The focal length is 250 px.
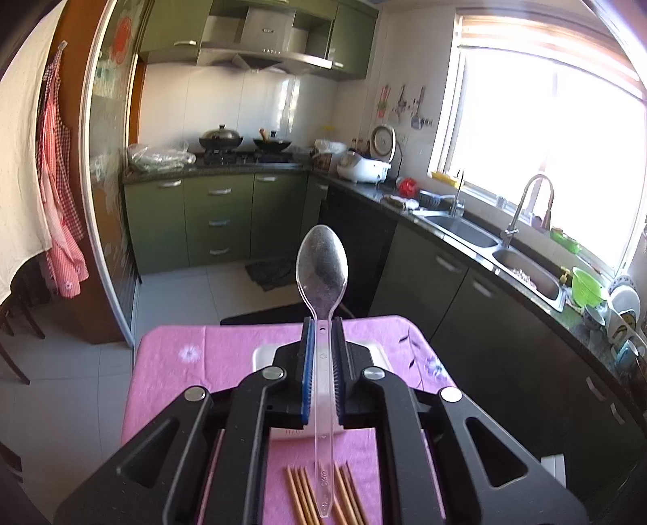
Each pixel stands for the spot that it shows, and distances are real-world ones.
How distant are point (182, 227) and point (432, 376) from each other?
1.60 metres

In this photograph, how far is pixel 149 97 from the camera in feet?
3.97

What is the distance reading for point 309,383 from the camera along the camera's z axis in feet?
0.26

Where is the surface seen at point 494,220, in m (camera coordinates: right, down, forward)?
(0.974, -0.249, 1.140)

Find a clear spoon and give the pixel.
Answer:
[322, 271]

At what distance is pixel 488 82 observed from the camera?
3.301 feet

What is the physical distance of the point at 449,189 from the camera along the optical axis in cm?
134.9

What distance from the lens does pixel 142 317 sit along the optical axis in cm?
123.6

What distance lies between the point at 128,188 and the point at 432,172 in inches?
75.36

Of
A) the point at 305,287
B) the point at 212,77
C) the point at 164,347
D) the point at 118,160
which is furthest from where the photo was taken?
the point at 212,77

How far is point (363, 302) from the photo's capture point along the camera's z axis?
1.39 m

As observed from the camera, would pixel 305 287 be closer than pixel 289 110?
Yes

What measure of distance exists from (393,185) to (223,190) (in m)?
1.14

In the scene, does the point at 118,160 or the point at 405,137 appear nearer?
the point at 118,160

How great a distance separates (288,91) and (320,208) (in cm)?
119.3

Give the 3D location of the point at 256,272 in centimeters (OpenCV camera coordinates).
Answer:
(-48.8, 5.7, 185.0)

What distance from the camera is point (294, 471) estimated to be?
246mm

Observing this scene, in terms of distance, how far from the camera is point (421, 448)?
46mm
